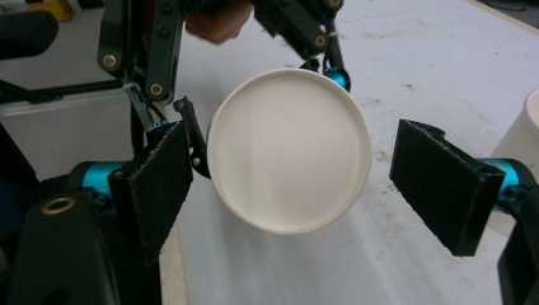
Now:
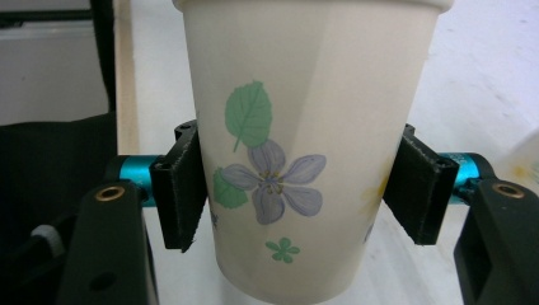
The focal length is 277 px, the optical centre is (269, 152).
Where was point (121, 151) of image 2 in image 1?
hidden
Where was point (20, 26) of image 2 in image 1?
[61, 98]
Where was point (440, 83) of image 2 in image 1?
[426, 109]
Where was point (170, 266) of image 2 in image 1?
[201, 272]
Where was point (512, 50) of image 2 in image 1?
[489, 77]
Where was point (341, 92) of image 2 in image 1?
[316, 106]
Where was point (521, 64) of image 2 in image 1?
[498, 88]
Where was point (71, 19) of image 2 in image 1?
[102, 89]
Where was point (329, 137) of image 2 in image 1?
[313, 138]
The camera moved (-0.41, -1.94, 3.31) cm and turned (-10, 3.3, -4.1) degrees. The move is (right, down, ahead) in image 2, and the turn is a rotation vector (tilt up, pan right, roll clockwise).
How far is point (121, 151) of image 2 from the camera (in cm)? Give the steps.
Match in image 1: hidden, so can't triangulate
Depth by eye ≈ 17.9 cm
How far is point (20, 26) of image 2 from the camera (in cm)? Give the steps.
Match in image 1: (61, 98)
Lens distortion: small
Corrected for the turn = (61, 98) rotated by (10, -3.3, 4.1) degrees = (28, 24)
Disparity in x = 28 − 20 = 8 px, too small to triangulate
Depth by eye ≈ 110.5 cm
